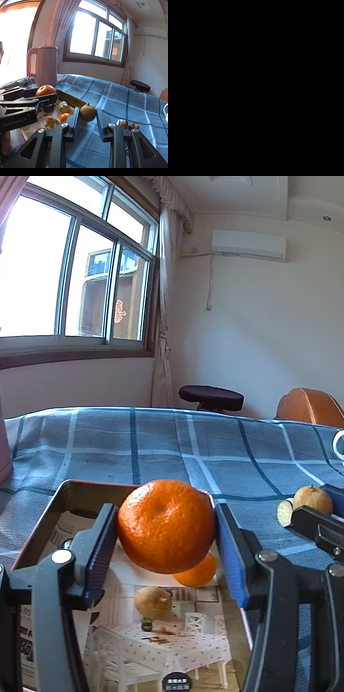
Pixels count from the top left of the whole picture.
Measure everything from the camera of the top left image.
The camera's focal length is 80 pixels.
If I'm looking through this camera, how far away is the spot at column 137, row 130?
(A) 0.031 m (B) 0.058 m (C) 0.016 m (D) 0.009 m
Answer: B
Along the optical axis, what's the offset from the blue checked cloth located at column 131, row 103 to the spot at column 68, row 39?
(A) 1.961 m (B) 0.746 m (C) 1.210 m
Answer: B
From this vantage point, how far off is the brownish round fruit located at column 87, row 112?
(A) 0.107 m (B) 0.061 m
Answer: A
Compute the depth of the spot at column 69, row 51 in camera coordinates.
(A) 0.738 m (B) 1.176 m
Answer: B
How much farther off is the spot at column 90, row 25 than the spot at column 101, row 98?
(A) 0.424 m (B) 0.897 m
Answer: B
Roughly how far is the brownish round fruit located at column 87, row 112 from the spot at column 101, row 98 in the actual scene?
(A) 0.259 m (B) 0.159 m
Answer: A
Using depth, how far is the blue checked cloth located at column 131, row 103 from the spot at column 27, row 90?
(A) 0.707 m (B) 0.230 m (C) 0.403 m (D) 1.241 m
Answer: C
